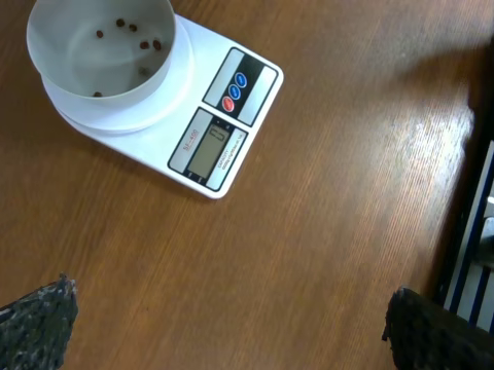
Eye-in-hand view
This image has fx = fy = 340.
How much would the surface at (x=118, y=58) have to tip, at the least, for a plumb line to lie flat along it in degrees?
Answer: 89°
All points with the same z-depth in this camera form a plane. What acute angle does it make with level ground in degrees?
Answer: 11°
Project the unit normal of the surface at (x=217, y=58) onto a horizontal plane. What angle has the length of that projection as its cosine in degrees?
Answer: 85°
